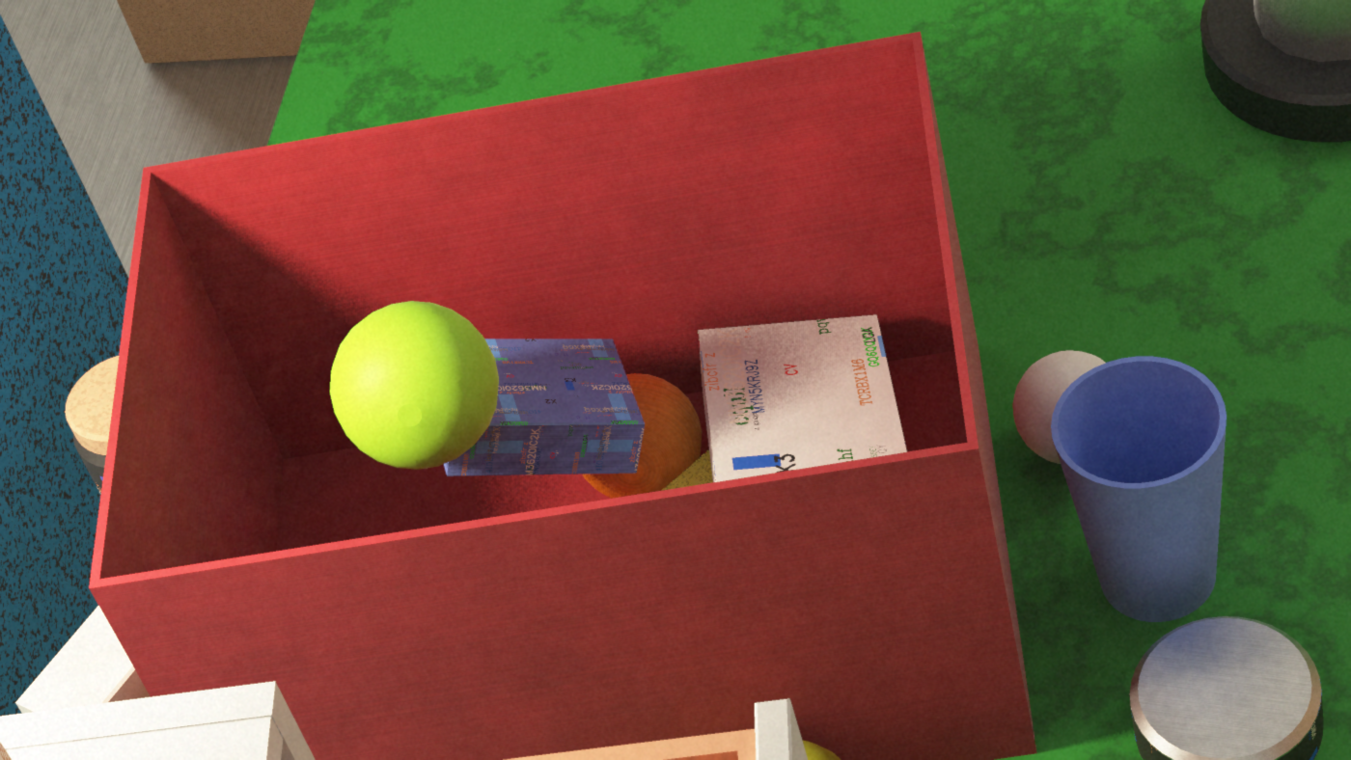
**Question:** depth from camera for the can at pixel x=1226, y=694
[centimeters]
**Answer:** ~131 cm

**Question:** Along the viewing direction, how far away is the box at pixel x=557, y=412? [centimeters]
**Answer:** ~139 cm

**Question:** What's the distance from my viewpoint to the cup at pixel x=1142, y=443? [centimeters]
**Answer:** ~138 cm

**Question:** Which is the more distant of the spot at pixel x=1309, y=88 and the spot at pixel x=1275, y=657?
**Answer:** the spot at pixel x=1309, y=88

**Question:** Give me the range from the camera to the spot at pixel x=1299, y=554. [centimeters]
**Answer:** ~140 cm

